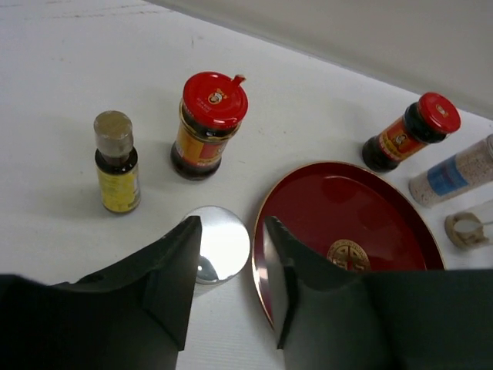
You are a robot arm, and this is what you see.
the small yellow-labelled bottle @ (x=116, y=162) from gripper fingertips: 16 centimetres
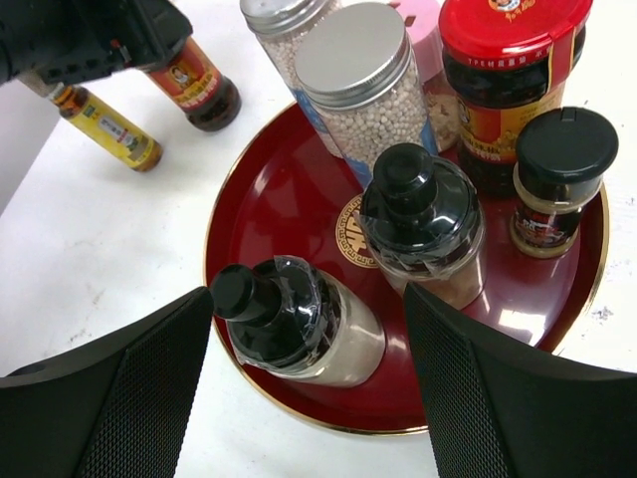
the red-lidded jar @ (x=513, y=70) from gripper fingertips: 14 centimetres
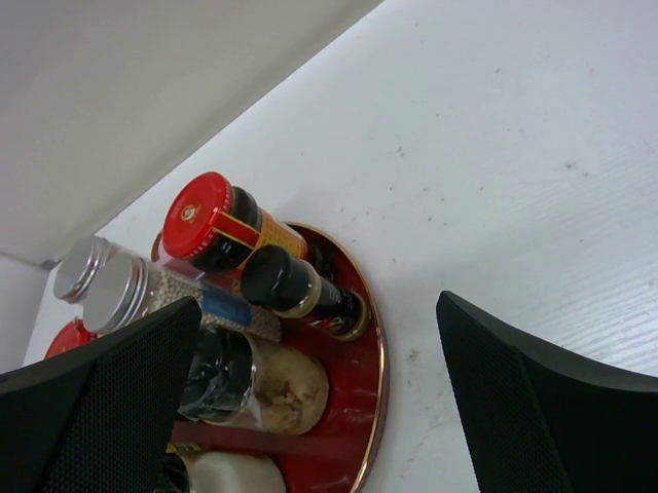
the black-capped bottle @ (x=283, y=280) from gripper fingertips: 10 centimetres
